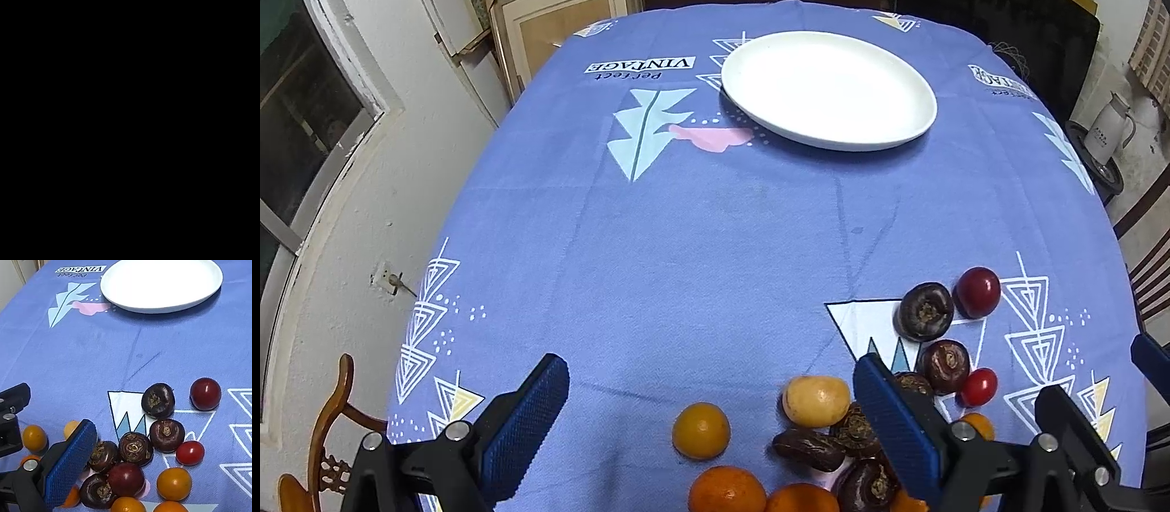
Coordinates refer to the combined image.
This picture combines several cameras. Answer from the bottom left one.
Along the camera's depth axis, how much farther is the round white plate seen at (161, 280) than the small red cherry tomato seen at (190, 453)?
The gap is 20.3 cm.

If I'm looking through this camera, how far away is the dark red plum seen at (205, 393)?
About 23.3 cm from the camera.

Tell me how far it is between the small red cherry tomato seen at (190, 453) and the round white plate seen at (161, 280).
~36.3 cm

Check if the surface at (6, 426) is closer to camera than the blue printed tablecloth seen at (214, 347).
yes

Between the blue printed tablecloth seen at (214, 347) and the dark red plum seen at (205, 393), what's the distance?
I'd say 10.3 cm.

Calculate the distance from the surface at (6, 426) to the surface at (196, 442).
Around 18.6 cm.

Compare the depth of the surface at (6, 343) and the surface at (50, 366); which is closer to the camera?
Pretty sure it's the surface at (50, 366).

